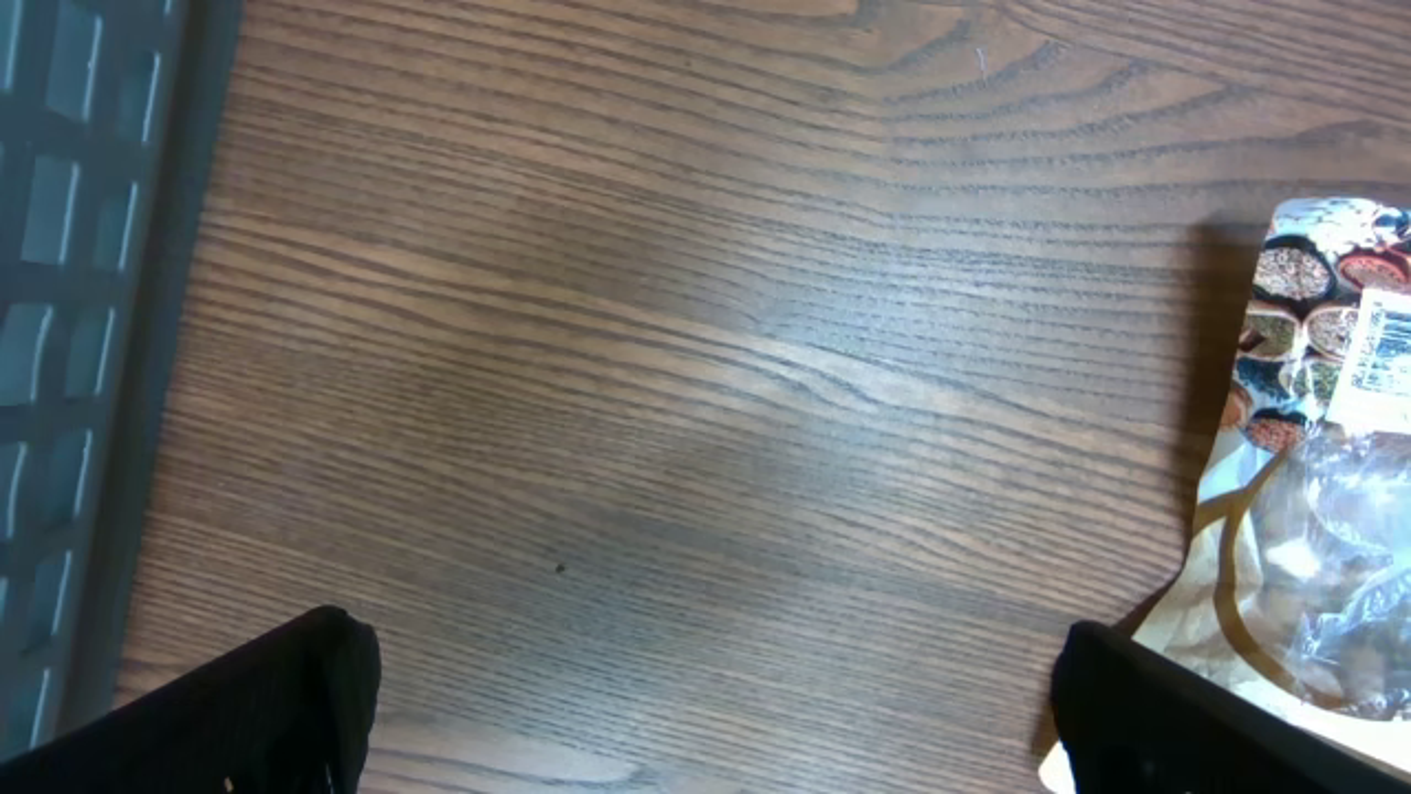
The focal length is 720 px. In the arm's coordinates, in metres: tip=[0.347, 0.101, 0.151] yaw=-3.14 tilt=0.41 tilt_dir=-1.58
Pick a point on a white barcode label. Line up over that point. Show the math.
White barcode label: at (1370, 406)
Spot straight below the gripper: (704, 475)
Error right in the image ~ 0.191 m
Error up in the image ~ 0.029 m
Image right, in the arm's axes = (cos(yaw), sin(yaw)) = (cos(-3.14), sin(-3.14)) = (-1.000, -0.002)
Image up, in the arm's axes = (-sin(yaw), cos(yaw)) = (0.002, -1.000)
Move = error right * image right + error up * image up = 0.191 * (-1.000, -0.002) + 0.029 * (0.002, -1.000) = (-0.191, -0.029) m
Goal = tip + move = (0.347, 0.101) + (-0.191, -0.029) = (0.156, 0.072) m
Length of the move = sqrt((-0.191)**2 + (-0.029)**2) = 0.193 m
Lined up before moving (within 0.02 m)? 0.193 >= 0.02, so no
